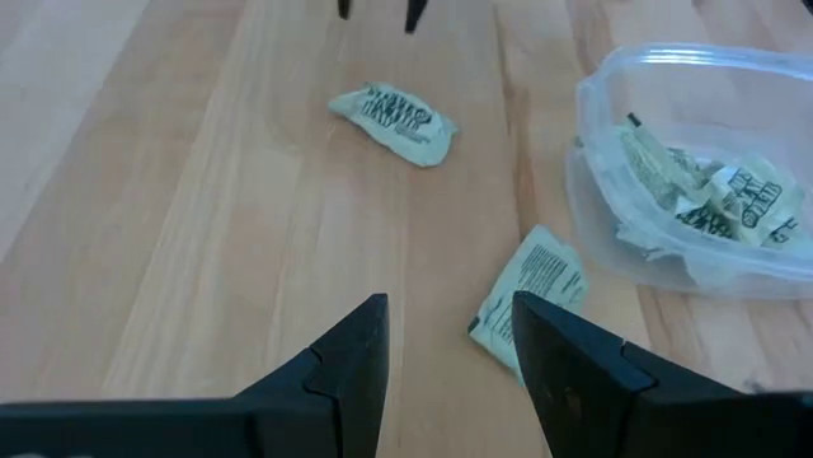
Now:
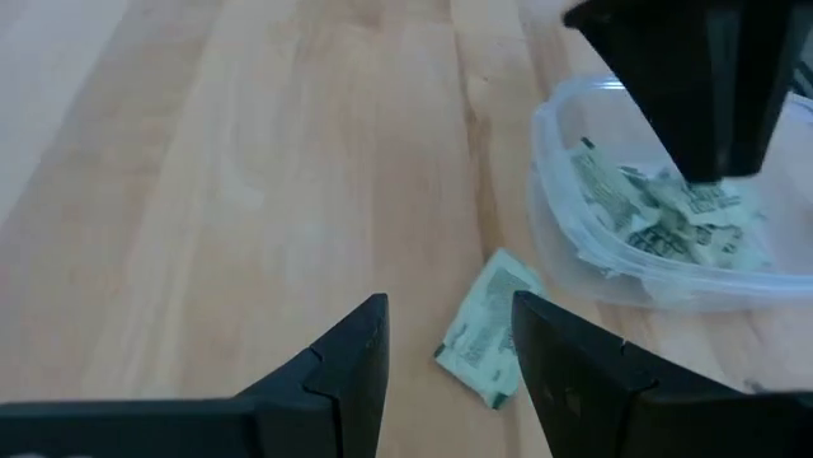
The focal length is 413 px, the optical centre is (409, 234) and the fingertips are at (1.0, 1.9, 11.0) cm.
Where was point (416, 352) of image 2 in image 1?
[450, 325]
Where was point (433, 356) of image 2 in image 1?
[467, 330]
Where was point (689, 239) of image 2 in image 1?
[736, 220]
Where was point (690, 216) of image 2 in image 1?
[737, 197]
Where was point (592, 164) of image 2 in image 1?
[638, 143]
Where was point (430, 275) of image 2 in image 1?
[465, 250]
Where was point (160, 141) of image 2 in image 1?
[198, 106]
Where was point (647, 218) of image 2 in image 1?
[693, 200]
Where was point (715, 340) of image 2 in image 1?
[762, 329]
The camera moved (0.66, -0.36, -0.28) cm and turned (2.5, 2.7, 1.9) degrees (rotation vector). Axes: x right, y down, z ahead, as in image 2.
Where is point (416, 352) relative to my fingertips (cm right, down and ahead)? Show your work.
In image 1: (450, 325)
Lens distortion: small
Corrected for the turn = (450, 325) rotated by (-2.5, -2.7, -1.9) degrees = (434, 343)
Shift in x = 434 - 416 = 18 px
Pixels from centre = 434 - 409 = 25 px
Depth = (focal length * move right - pixels from centre * move ahead) / shift = (413 * 0.66 - 25 * (-0.28)) / 18 = (272.58 - (-7)) / 18 = 279.58 / 18 = 15.5 cm
Right of the camera = (x - centre x) * depth / focal length = (416 - 409) * 15.5 / 413 = 0.3 cm
Down from the camera = (y - centre y) * depth / focal length = (352 - 234) * 15.5 / 413 = 4.4 cm
From the fingertips = (right, down, depth) - fingertips = (0.3, 4.4, 15.5) - (1.0, 1.9, 11.0) = (-0.7, 2.5, 4.5) cm
Would the fingertips close on that exact spot? no
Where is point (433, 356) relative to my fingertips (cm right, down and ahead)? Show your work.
In image 1: (467, 330)
Lens distortion: small
Corrected for the turn = (467, 330) rotated by (-2.5, -2.7, -1.9) degrees = (451, 347)
Shift in x = 451 - 433 = 18 px
Pixels from centre = 451 - 409 = 42 px
Depth = (focal length * move right - pixels from centre * move ahead) / shift = (413 * 0.66 - 42 * (-0.28)) / 18 = (272.58 - (-11.76)) / 18 = 284.34 / 18 = 15.8 cm
Right of the camera = (x - centre x) * depth / focal length = (433 - 409) * 15.8 / 413 = 0.9 cm
Down from the camera = (y - centre y) * depth / focal length = (356 - 234) * 15.8 / 413 = 4.7 cm
From the fingertips = (right, down, depth) - fingertips = (0.9, 4.7, 15.8) - (1.0, 1.9, 11.0) = (-0.1, 2.8, 4.8) cm
Would the fingertips close on that exact spot? no
